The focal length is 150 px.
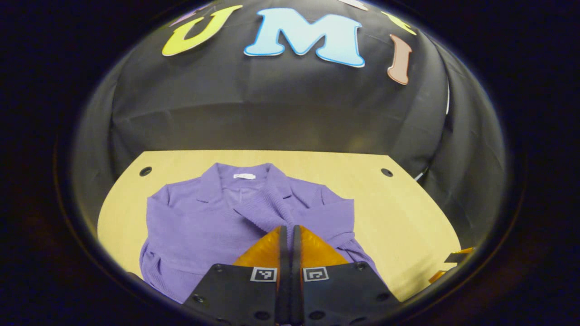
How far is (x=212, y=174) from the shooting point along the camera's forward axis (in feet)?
1.126

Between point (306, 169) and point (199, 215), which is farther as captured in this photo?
point (306, 169)

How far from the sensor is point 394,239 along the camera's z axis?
0.216 m

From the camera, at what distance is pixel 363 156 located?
0.534m

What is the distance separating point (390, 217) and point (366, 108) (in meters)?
0.413

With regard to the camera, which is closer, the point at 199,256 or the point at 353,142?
the point at 199,256

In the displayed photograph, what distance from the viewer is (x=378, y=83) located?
0.366 m

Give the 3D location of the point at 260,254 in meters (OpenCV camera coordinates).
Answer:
(-0.021, 0.072, 0.085)

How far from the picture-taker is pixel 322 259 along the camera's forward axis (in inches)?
3.12

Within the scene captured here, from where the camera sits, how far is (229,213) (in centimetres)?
26.6

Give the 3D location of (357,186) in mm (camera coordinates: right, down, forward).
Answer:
(187, 64, 370)

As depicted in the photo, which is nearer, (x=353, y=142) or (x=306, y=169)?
(x=306, y=169)

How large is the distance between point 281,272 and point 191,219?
274mm

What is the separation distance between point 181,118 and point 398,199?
0.801 metres

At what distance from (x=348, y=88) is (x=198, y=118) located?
0.536m

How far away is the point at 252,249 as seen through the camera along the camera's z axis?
0.093 m

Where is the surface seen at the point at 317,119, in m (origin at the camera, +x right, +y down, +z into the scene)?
(0.093, -0.181, 0.464)

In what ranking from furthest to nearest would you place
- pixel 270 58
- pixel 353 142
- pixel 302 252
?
pixel 353 142 > pixel 270 58 > pixel 302 252

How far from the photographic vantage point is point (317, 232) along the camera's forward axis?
0.795ft

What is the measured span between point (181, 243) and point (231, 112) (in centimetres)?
44.5

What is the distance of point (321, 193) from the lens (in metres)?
0.338

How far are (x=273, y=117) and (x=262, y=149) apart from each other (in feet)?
0.465

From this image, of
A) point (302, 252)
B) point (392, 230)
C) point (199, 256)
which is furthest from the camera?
point (392, 230)
